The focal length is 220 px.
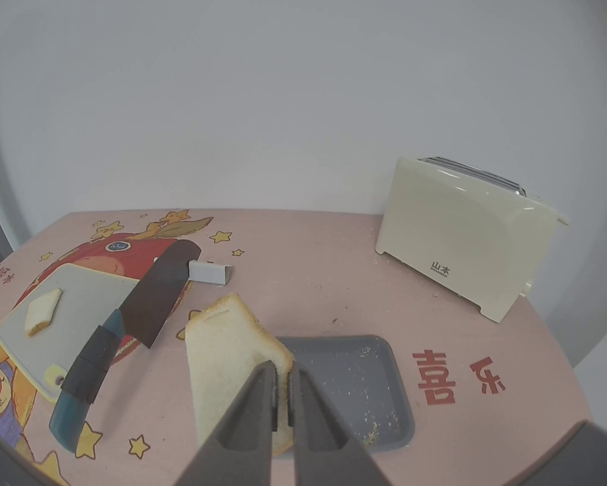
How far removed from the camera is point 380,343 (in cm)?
20.3

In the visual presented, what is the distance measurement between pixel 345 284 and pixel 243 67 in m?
0.431

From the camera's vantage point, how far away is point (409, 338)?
0.221 m

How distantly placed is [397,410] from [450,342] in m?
0.113

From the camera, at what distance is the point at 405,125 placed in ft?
1.289

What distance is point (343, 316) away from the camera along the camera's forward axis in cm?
24.6

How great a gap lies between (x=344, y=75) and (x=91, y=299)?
22.26 inches

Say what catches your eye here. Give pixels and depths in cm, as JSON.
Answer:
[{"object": "cream toaster", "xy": [461, 241], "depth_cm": 24.8}, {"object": "knife", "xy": [108, 344], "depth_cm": 12.4}, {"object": "plate", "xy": [372, 390], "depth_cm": 16.9}]

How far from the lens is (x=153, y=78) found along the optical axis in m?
0.336

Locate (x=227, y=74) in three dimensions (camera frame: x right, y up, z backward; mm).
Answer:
(-139, 331, -348)

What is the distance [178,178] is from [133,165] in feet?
0.447

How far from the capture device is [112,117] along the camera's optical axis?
1.205 ft

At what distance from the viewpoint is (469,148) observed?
400mm

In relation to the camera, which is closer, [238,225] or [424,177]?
[424,177]

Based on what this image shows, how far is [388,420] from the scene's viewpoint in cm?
14.4

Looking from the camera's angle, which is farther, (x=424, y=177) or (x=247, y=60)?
(x=247, y=60)

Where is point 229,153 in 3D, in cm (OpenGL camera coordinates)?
(-15.3, 19.1, -43.2)

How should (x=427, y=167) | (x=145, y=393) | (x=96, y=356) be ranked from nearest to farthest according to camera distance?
1. (x=96, y=356)
2. (x=145, y=393)
3. (x=427, y=167)
